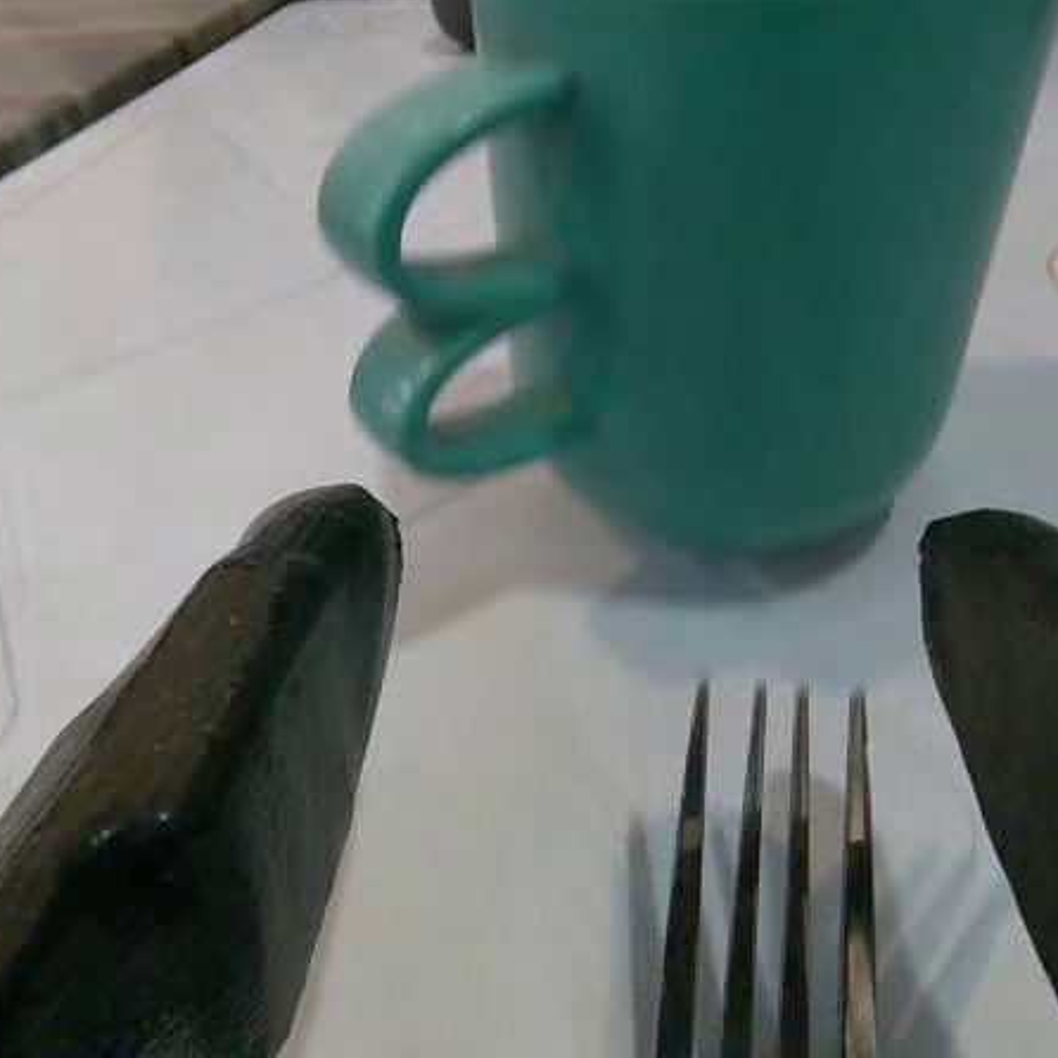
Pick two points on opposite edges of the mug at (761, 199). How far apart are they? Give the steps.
Physical span ≈ 8.7 cm
Endpoints: (394, 98), (987, 261)
Span in the image = √((987 - 394)² + (261 - 98)²) = 615 px
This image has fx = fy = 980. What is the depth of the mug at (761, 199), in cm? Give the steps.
Distance from the camera = focal length · physical span / span in the image = 980 · 8.7 / 615 = 13.9 cm
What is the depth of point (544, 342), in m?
0.146
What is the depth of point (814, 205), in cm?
12.5
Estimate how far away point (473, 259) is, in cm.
13.1
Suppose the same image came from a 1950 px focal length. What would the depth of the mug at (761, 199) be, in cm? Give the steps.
Distance from the camera = focal length · physical span / span in the image = 1950 · 8.7 / 615 = 27.6 cm
